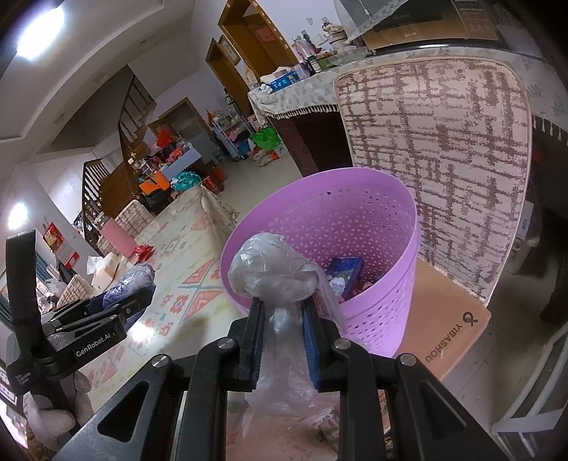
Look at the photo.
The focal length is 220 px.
> Give the depth of the spot at x=413, y=321 relative to the camera.
[A] 29 mm [B] 306 mm [C] 140 mm [D] 64 mm
B
> Given the spot at x=227, y=168 and the spot at x=293, y=367, return the one farther from the camera.
[A] the spot at x=227, y=168 [B] the spot at x=293, y=367
A
> Quick one: the spot at x=272, y=212 or the spot at x=109, y=236, which is farther out from the camera?
[A] the spot at x=109, y=236 [B] the spot at x=272, y=212
A
> Compare the depth of the spot at x=203, y=144 and the spot at x=136, y=274. Which is farther?
[A] the spot at x=136, y=274 [B] the spot at x=203, y=144
B
